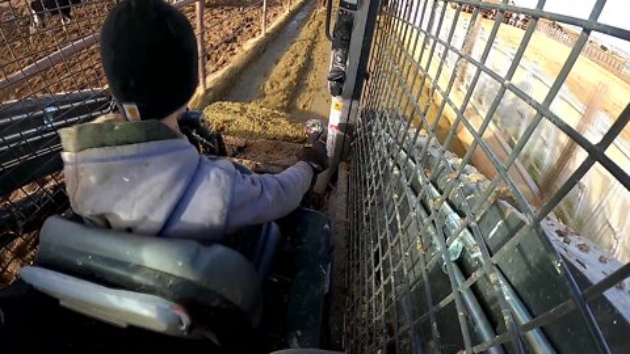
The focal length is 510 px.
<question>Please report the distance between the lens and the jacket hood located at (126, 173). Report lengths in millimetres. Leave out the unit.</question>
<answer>1070</answer>
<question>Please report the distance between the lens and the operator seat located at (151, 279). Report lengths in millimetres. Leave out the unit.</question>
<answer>1011</answer>
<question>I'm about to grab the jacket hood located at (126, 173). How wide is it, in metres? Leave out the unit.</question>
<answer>0.27</answer>
